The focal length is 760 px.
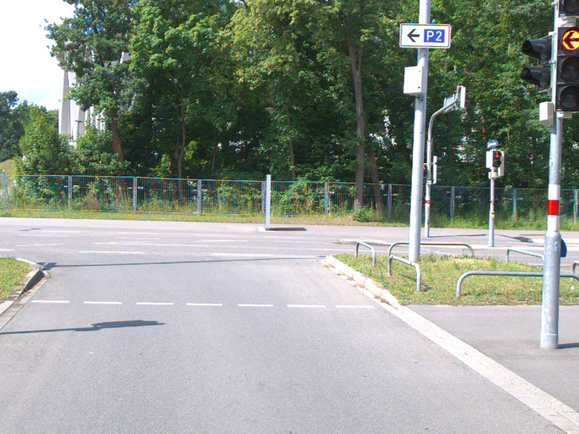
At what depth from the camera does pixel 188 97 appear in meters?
47.5

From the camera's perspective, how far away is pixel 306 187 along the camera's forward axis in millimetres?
43825

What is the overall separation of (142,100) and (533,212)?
78.8 feet

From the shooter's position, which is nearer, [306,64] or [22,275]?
[22,275]

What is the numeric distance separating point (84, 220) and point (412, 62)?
2027cm

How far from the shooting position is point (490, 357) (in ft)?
24.4

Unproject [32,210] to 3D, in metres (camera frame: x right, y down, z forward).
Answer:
(-13.87, -0.32, 40.29)

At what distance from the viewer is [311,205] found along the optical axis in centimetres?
4278

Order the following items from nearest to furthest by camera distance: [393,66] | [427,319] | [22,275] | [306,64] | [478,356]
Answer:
[478,356] → [427,319] → [22,275] → [306,64] → [393,66]

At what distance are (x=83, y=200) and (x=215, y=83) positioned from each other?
956 cm

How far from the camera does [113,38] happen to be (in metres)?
41.8

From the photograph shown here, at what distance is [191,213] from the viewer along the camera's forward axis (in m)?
41.1

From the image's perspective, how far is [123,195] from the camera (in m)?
42.9

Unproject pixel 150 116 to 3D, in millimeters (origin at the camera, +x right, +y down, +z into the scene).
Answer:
(-8407, -5787, 45127)

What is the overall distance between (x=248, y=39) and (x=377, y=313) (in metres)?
33.4

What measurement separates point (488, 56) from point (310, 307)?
46702mm

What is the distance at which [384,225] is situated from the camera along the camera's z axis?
38562mm

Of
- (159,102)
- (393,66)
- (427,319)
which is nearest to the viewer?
(427,319)

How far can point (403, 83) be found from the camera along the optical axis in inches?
1995

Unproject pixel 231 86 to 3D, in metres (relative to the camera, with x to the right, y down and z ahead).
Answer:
(-3.62, -7.77, 46.75)

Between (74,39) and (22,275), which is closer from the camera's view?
(22,275)

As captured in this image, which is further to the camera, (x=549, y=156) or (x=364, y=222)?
(x=549, y=156)

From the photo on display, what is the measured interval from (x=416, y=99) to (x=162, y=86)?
49.7 feet
